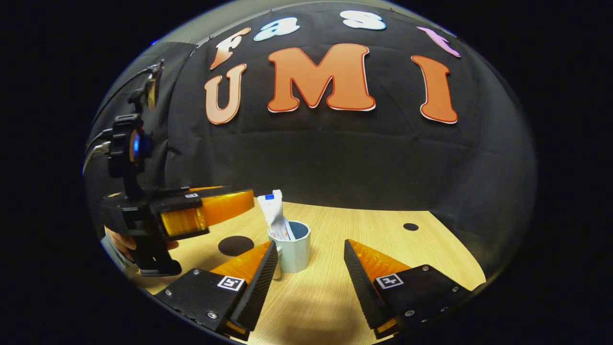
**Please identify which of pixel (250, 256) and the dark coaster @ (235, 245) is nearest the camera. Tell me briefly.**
Looking at pixel (250, 256) and the dark coaster @ (235, 245), what sits nearer the lens is pixel (250, 256).

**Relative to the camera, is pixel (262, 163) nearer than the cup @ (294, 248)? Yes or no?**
No

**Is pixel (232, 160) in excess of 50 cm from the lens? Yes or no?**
Yes

